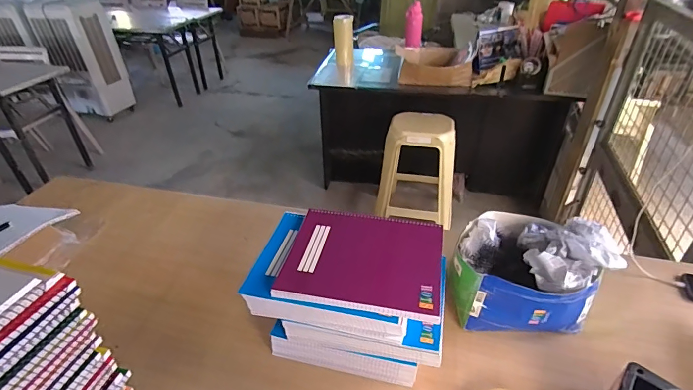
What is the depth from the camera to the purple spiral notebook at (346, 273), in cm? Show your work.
Edges: (271, 285), (440, 313)
Actual span across the line of sight ≈ 27.8 cm
Span in pixels = √((440 − 271)² + (313 − 285)²) = 171 px
Focal length ≈ 390 px
Distance = focal length × actual span ÷ span in pixels = 390 × 27.8 ÷ 171 = 63.4 cm
